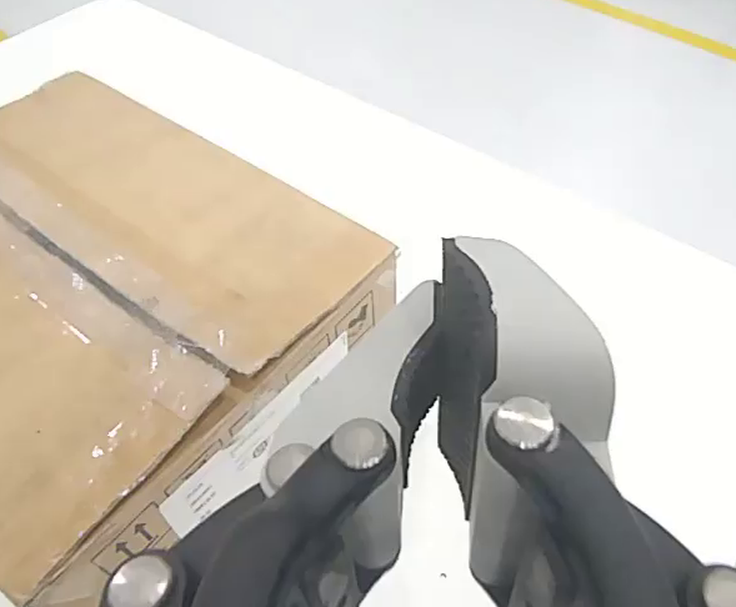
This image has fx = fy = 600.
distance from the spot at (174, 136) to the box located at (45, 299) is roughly 143 millimetres
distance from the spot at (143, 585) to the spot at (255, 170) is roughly 344 millimetres
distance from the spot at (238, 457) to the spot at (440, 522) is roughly 165 millimetres
